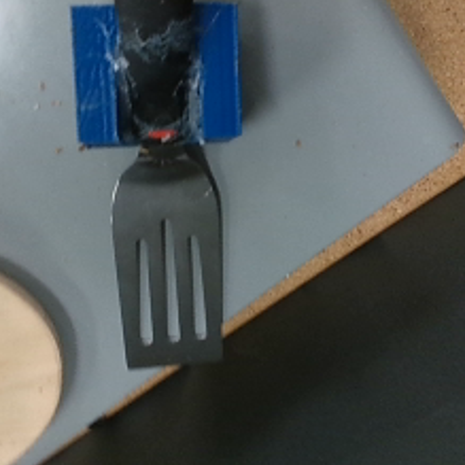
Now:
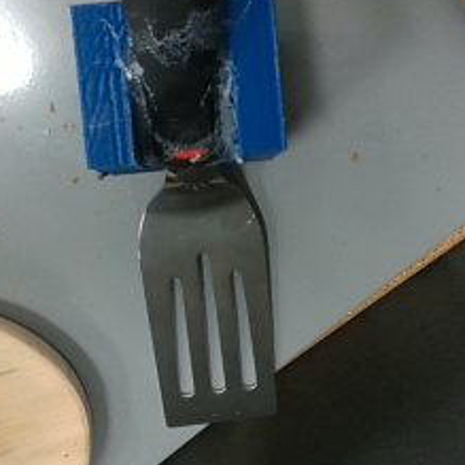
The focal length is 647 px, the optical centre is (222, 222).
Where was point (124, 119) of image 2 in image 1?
[110, 103]
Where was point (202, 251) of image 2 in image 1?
[165, 217]
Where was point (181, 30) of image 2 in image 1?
[162, 35]
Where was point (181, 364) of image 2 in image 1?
[143, 314]
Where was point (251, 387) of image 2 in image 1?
[202, 337]
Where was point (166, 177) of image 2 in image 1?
[139, 152]
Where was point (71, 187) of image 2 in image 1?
[54, 157]
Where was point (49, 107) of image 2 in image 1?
[40, 85]
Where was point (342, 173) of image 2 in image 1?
[287, 156]
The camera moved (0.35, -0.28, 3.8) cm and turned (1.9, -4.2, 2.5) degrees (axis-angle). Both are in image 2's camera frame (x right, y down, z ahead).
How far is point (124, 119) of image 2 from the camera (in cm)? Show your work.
In image 1: (110, 103)
Lens distortion: small
With the camera's turn undone = (110, 103) rotated by (-1.9, 4.2, -2.5) degrees = (154, 130)
Parallax in x = 154 - 124 = 30 px
Pixels from centre = 154 - 222 = -68 px
Depth = (focal length * move right - pixels from centre * move ahead) / parallax = (647 * 0.35 - (-68) * 3.8) / 30 = (226.45 - (-258.4)) / 30 = 484.85 / 30 = 16.2 cm
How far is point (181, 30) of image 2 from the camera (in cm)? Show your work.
In image 1: (162, 35)
Lens distortion: small
With the camera's turn undone = (162, 35) rotated by (-1.9, 4.2, -2.5) degrees = (202, 61)
Parallax in y = 61 - 30 = 31 px
Pixels from centre = 61 - 222 = -161 px
Depth = (focal length * move down - pixels from centre * move ahead) / parallax = (647 * (-0.28) - (-161) * 3.8) / 31 = (-181.16 - (-611.8)) / 31 = 430.64 / 31 = 13.9 cm
